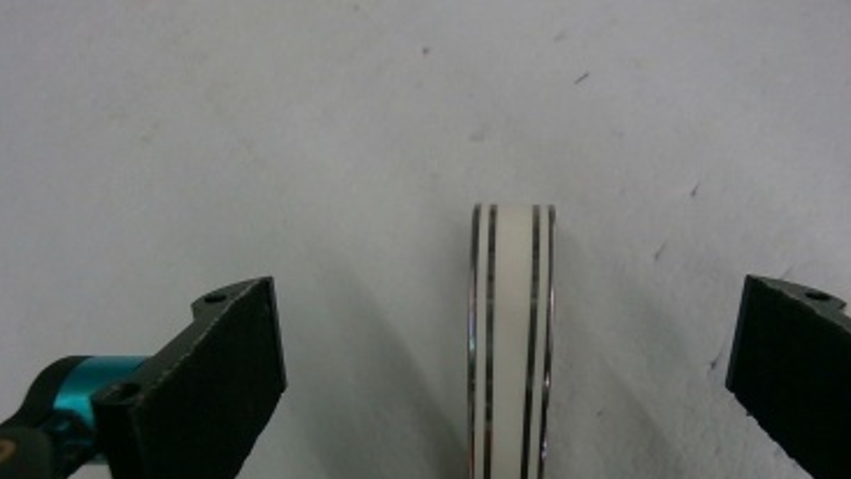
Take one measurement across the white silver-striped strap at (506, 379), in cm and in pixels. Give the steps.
Physical size ≈ 1.6 cm
Opposite edges: (469, 379), (550, 381)
Size in pixels = √((550 - 469)² + (381 - 379)²) = 81 px
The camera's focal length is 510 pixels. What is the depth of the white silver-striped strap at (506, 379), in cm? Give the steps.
Distance = focal length · physical size / size in pixels = 510 · 1.6 / 81 = 10.1 cm
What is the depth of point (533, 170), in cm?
13.1
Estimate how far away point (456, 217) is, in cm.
12.9
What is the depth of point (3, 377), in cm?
12.7
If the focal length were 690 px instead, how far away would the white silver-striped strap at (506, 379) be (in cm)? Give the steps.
Distance = focal length · physical size / size in pixels = 690 · 1.6 / 81 = 13.6 cm
